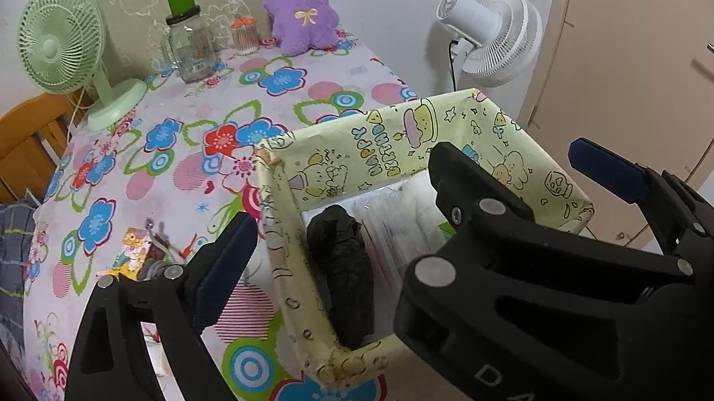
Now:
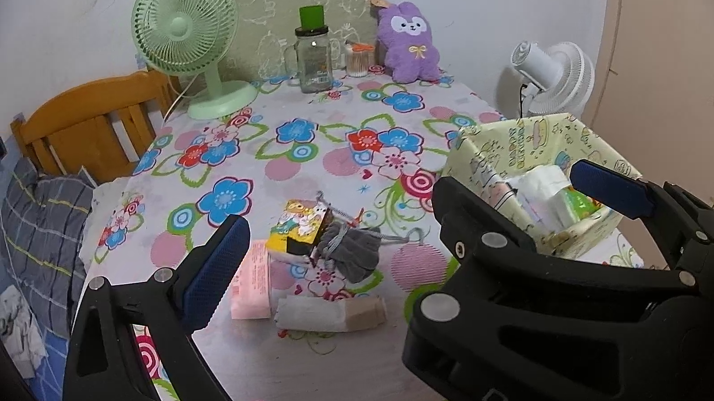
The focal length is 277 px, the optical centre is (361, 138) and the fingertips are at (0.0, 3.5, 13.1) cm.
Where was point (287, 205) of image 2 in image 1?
[125, 235]
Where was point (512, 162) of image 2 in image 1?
[374, 170]
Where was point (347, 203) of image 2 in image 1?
[182, 227]
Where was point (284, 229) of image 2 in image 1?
[117, 264]
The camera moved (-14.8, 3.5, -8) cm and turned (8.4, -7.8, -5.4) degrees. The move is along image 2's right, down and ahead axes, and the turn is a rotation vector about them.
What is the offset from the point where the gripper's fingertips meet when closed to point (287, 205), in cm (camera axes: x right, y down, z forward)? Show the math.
Same point in image 1: (125, 235)
Lens distortion: too large to triangulate
Depth ≈ 29.4 cm
Right of the camera ≈ -8.2 cm
Down from the camera ≈ 7.4 cm
From the fingertips = (right, down, depth) - fingertips = (-8.2, 7.4, 29.4) - (0.0, 3.5, 13.1) = (-8.2, 3.9, 16.3) cm
Between the fingers? no
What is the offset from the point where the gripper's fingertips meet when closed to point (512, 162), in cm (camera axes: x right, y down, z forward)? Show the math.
Same point in image 1: (374, 170)
Lens distortion: too large to triangulate
Depth ≈ 30.6 cm
Right of the camera ≈ 18.7 cm
Down from the camera ≈ 2.9 cm
From the fingertips = (right, down, depth) - fingertips = (18.7, 2.9, 30.6) - (0.0, 3.5, 13.1) = (18.7, -0.6, 17.5) cm
Between the fingers? no
